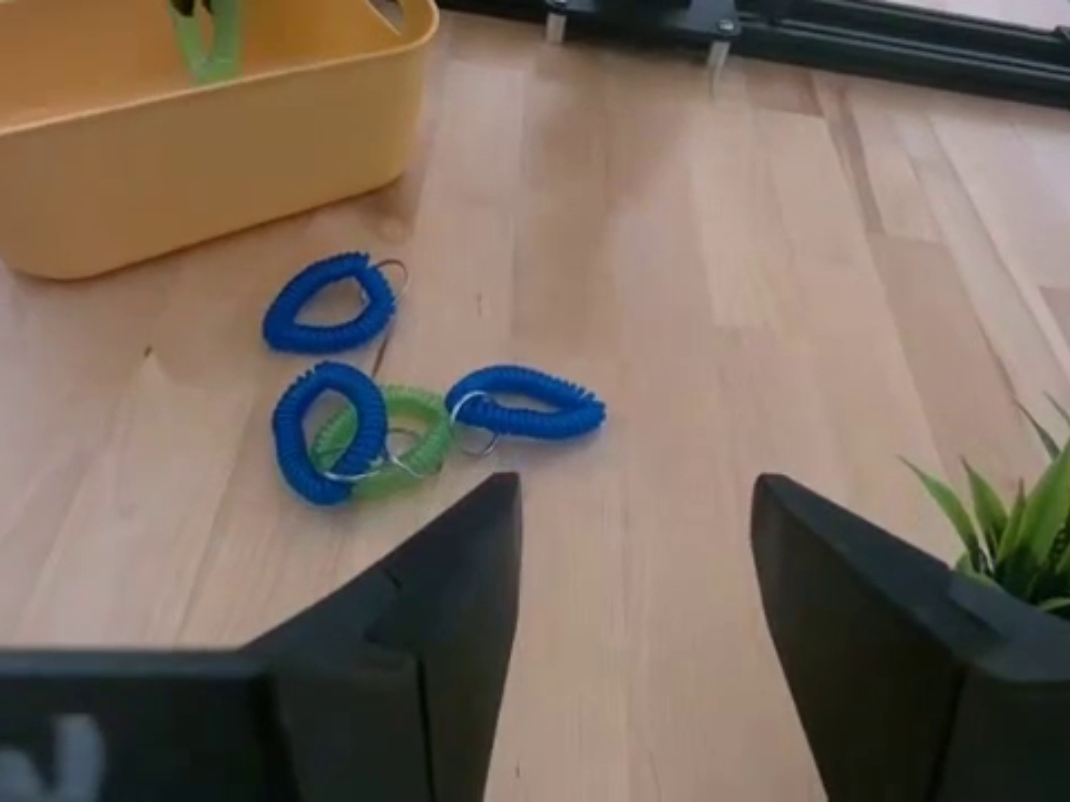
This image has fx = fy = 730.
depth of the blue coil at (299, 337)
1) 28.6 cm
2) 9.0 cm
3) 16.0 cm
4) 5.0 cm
1) 28.6 cm
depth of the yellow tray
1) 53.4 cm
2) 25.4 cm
2) 25.4 cm
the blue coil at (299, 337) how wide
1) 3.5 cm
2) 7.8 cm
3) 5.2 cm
3) 5.2 cm
